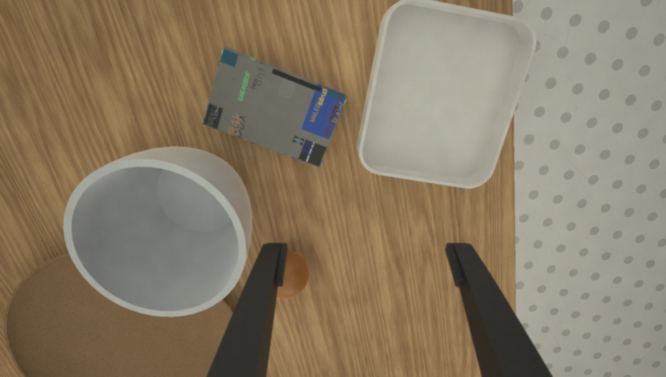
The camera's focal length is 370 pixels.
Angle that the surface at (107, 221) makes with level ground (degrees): 81 degrees
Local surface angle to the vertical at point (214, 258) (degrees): 14 degrees
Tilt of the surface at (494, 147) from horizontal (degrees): 89 degrees
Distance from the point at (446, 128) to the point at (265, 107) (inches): 4.7 inches
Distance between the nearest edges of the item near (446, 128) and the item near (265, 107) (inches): 0.5 inches
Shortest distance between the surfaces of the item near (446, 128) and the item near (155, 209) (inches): 2.9 inches
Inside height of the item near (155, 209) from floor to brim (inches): 2.7 inches
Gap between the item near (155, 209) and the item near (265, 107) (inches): 0.6 inches
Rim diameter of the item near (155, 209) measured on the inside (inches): 3.4 inches
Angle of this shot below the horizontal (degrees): 69 degrees
